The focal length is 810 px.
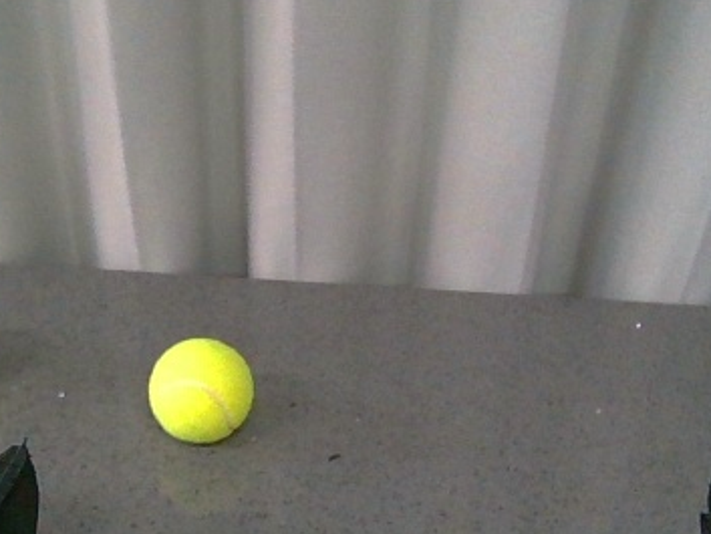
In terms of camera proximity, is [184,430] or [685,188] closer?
[184,430]

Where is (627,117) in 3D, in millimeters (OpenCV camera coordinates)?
(221, -122, 679)

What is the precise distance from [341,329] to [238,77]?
22.1 centimetres

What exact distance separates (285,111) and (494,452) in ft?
1.02

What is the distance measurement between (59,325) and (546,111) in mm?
425

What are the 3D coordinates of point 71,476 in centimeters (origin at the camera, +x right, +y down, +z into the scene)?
(-17.7, 13.1, 48.4)

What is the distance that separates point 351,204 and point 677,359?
0.953 ft

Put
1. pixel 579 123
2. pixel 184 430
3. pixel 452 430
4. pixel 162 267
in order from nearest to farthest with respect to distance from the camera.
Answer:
1. pixel 184 430
2. pixel 452 430
3. pixel 579 123
4. pixel 162 267

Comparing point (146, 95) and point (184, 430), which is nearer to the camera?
point (184, 430)

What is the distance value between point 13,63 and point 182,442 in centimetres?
36.1

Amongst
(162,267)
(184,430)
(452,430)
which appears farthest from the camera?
(162,267)

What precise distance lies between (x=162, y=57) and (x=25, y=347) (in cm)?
25.1

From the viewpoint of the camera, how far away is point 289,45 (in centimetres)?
61.8

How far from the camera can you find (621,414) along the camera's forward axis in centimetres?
58.2

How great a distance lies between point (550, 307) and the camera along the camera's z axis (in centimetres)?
71.2

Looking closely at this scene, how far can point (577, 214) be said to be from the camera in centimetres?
72.4

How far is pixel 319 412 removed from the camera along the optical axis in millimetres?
558

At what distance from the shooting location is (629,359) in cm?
64.6

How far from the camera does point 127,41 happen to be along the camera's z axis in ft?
2.01

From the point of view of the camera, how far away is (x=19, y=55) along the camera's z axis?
2.144 feet

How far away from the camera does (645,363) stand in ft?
2.10

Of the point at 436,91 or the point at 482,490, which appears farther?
the point at 436,91

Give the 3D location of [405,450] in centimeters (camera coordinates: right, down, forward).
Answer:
(3.2, 12.1, 52.7)
